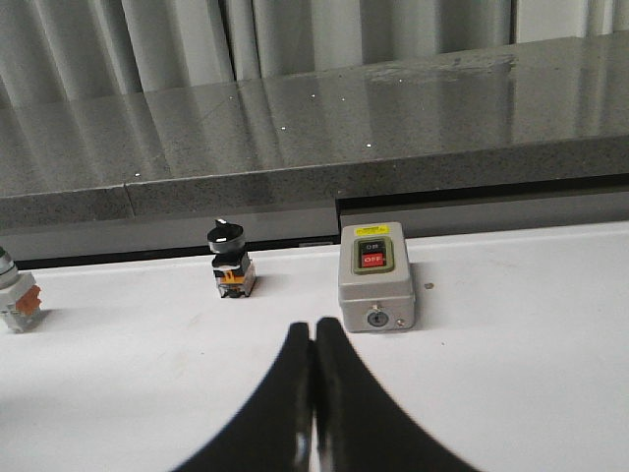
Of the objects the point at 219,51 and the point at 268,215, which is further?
the point at 219,51

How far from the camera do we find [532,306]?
1.295ft

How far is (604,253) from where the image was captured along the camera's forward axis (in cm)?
44.8

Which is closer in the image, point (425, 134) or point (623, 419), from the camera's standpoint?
point (623, 419)

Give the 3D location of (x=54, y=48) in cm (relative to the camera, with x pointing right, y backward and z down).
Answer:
(-56.1, -106.8, -38.4)

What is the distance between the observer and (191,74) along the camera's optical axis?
1.073 metres

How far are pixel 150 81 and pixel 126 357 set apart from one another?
2.703 feet

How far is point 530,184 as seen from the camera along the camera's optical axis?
0.488 m

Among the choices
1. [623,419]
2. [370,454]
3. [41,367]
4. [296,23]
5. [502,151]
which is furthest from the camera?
[296,23]

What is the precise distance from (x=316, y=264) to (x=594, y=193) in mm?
285

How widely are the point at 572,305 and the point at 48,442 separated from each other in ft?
1.325

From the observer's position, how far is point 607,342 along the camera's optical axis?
34.8 cm

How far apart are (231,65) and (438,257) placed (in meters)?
0.758

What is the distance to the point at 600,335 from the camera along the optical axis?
35.5cm

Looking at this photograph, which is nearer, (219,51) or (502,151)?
(502,151)

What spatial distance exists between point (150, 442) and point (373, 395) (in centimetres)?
29.9

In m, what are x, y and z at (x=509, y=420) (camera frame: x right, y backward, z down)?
(0.123, -0.302, 0.121)

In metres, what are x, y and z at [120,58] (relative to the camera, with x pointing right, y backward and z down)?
(-0.416, -1.065, -0.362)

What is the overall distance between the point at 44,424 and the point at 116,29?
0.914 m

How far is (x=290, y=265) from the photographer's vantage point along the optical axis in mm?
508

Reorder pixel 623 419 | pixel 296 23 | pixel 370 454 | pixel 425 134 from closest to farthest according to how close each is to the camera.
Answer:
pixel 370 454 → pixel 623 419 → pixel 425 134 → pixel 296 23

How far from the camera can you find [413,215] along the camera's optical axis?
1.695ft

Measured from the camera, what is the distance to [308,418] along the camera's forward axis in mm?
74
